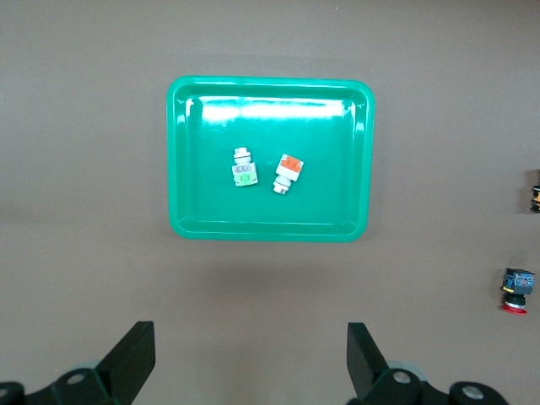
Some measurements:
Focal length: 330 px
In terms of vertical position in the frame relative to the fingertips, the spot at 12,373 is further down.
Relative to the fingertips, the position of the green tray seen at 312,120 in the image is higher.
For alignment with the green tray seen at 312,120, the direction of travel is right.
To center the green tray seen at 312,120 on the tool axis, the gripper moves 77 millimeters to the right and 173 millimeters up.
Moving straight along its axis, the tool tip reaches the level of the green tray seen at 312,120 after 404 millimeters.
